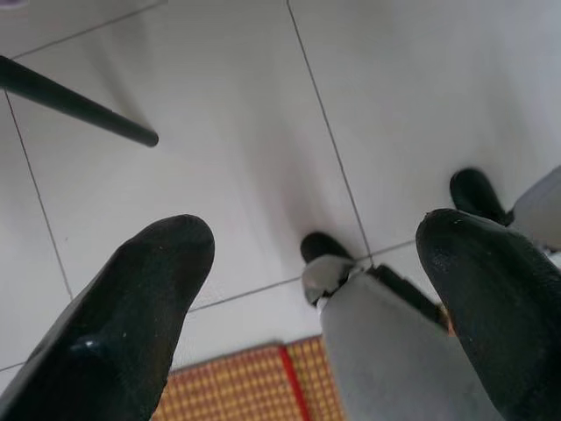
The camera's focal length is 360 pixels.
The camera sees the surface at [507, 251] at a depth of 7.0 centimetres.
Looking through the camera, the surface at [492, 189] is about 64.2 centimetres away.
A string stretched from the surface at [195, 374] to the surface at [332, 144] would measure 49.7 centimetres.
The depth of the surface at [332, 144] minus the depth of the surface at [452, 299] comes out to 56.7 centimetres.
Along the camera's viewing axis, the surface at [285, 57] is 65.6 centimetres out.
